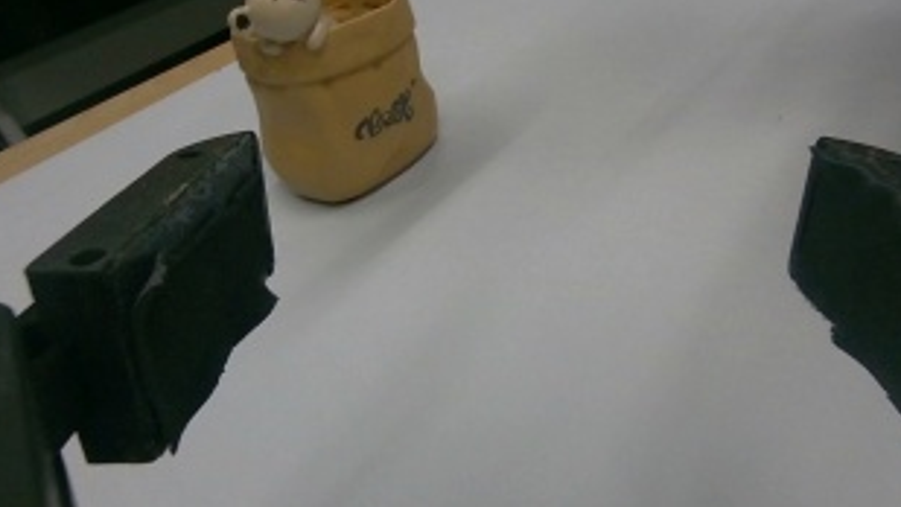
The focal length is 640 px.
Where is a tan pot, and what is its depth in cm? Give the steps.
Pixel: (333, 91)
Edge pixels: (253, 94), (415, 46)
Apparent size = √((415 - 253)² + (94 - 46)²) = 169 px
Actual size ≈ 7.2 cm
Distance from the camera = focal length · actual size / apparent size = 640 · 7.2 / 169 = 27.3 cm
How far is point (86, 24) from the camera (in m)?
1.580
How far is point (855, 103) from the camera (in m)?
0.288
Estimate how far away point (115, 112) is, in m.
0.434
